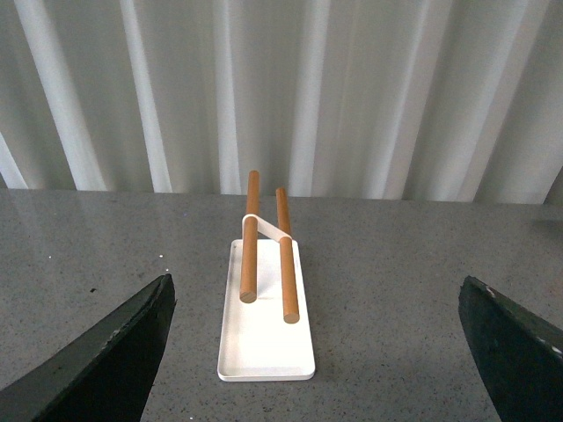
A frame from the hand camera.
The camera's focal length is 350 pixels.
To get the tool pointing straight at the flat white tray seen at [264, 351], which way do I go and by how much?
2.8 cm left, then 26.4 cm down
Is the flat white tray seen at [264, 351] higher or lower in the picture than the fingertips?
lower
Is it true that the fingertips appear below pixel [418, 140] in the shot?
yes
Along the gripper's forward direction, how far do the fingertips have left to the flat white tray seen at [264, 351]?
19.2 cm
